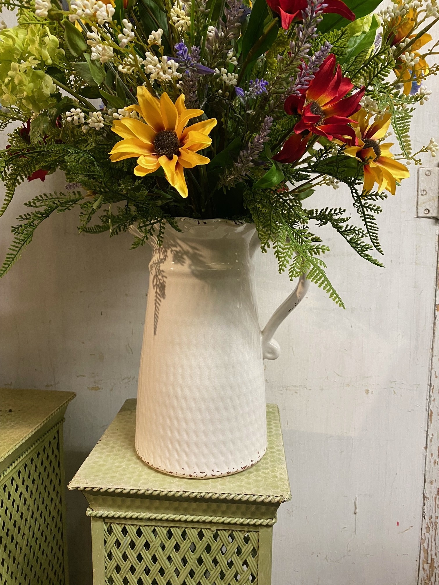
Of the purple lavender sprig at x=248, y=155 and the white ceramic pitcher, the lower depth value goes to the purple lavender sprig.
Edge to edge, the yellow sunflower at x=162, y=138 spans 9.7 cm.
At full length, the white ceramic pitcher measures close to 30.9 cm.
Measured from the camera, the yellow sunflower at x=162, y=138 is 61.1 cm away.
